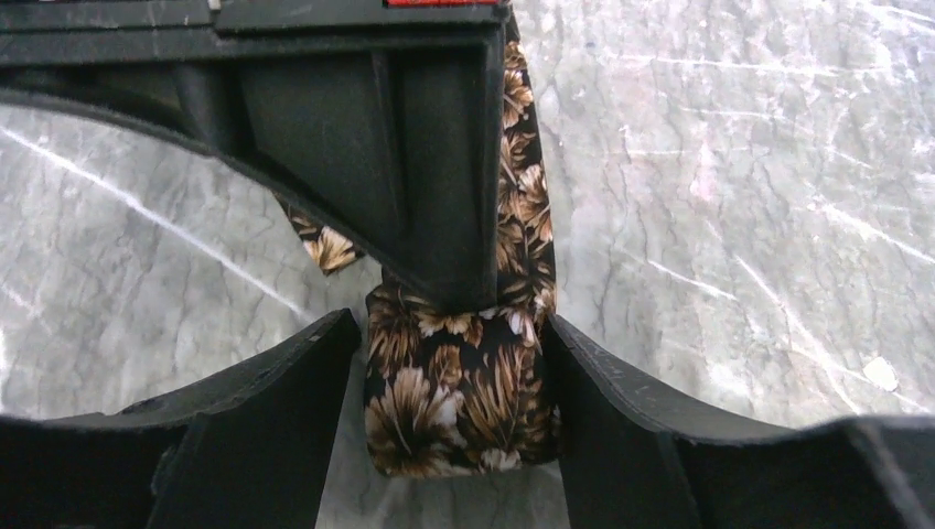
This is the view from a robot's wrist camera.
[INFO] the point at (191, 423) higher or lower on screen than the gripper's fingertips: lower
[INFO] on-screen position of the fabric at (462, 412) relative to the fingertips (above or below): below
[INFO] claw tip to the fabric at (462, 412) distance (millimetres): 39
